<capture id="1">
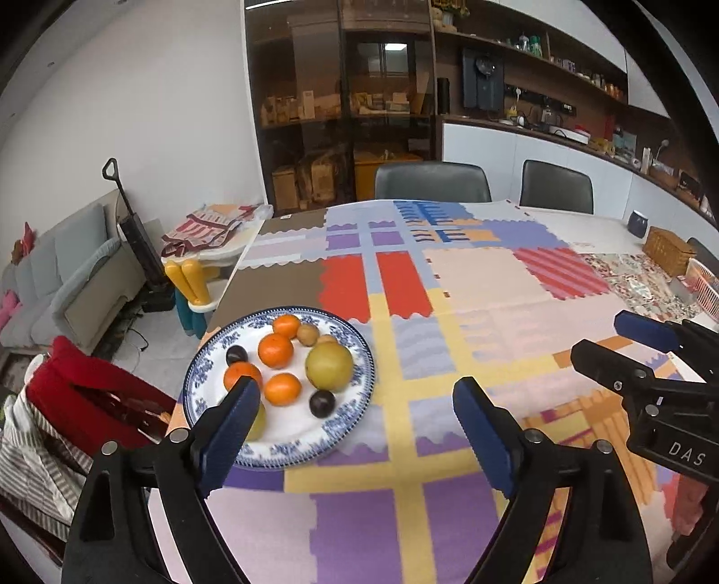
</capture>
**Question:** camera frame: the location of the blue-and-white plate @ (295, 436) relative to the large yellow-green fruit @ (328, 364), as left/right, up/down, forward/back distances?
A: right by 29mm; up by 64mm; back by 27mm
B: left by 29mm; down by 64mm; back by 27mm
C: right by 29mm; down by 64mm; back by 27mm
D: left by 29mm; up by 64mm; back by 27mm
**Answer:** B: left by 29mm; down by 64mm; back by 27mm

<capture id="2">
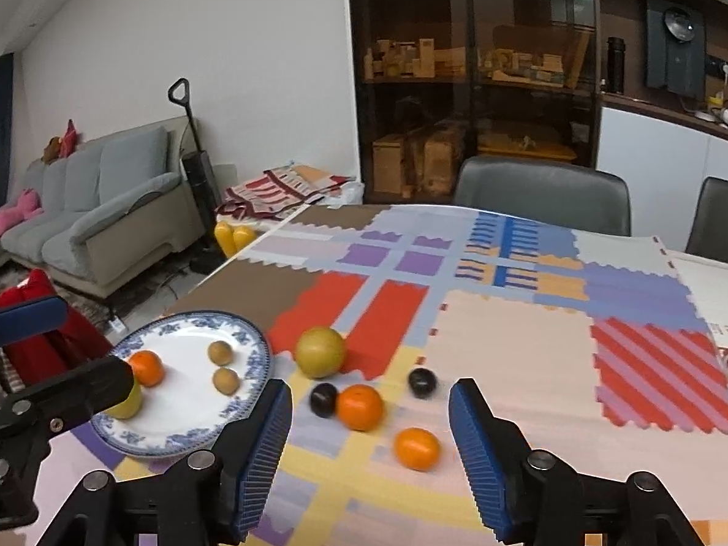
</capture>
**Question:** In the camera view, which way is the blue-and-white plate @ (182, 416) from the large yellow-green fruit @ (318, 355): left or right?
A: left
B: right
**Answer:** A: left

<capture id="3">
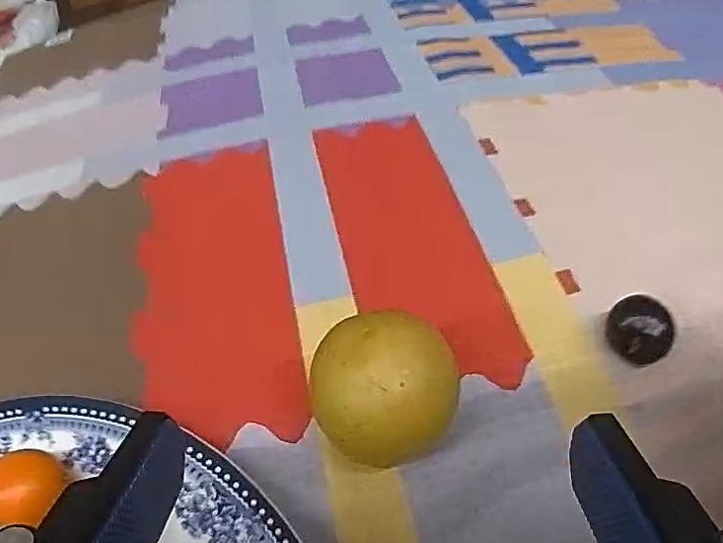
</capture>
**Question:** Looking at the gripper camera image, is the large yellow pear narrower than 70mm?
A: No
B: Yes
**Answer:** B: Yes

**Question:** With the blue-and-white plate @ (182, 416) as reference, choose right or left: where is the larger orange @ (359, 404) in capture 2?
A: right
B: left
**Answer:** A: right

